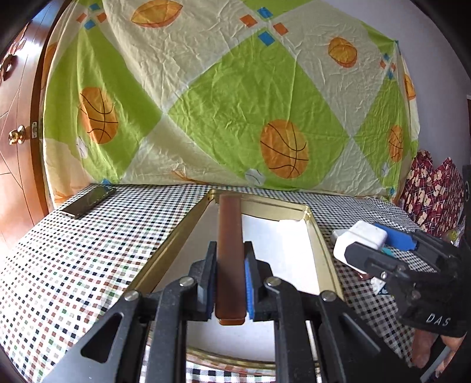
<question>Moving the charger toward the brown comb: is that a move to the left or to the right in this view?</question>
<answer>left</answer>
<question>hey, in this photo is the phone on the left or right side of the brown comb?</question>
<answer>left</answer>
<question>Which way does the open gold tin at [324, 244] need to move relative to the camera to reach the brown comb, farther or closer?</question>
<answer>closer</answer>
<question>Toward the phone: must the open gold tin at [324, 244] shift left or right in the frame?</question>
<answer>left</answer>
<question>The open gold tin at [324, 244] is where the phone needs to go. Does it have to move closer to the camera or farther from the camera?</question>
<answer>closer</answer>
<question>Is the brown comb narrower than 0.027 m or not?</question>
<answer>yes</answer>
